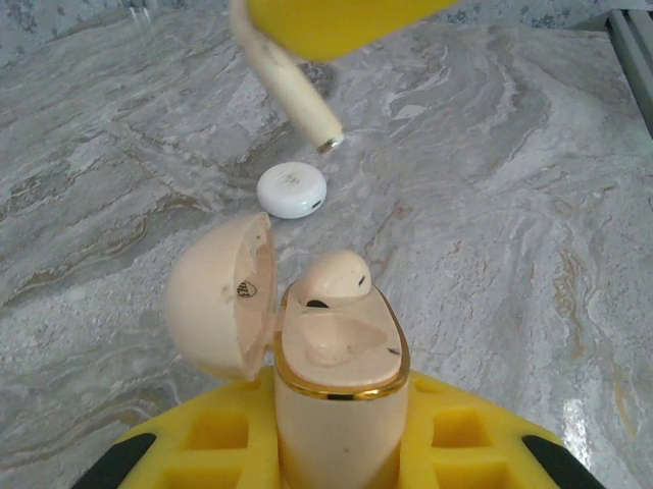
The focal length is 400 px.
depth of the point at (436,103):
0.38 metres
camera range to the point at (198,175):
0.32 metres
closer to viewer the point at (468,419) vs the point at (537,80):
The point at (468,419)
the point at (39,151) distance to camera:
0.36 metres
